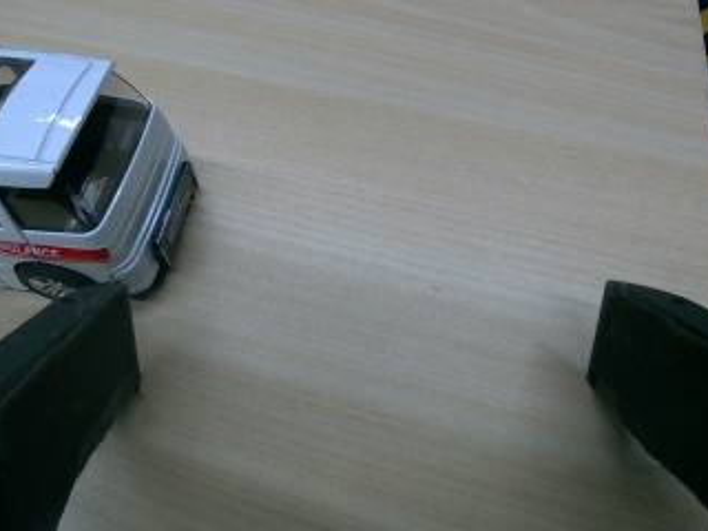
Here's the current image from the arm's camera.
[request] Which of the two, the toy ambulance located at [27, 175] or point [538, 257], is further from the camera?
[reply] point [538, 257]
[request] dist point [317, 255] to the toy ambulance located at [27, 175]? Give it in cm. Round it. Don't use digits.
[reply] six centimetres
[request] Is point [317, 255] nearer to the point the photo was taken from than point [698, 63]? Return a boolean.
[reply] true
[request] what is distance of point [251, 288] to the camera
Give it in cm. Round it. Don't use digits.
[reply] eleven centimetres
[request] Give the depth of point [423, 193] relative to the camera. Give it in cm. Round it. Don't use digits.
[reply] twelve centimetres
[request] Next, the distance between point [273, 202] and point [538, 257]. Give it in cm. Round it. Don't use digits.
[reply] six centimetres
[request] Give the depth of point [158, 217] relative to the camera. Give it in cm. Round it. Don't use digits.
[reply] ten centimetres
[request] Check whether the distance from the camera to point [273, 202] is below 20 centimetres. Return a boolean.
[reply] true
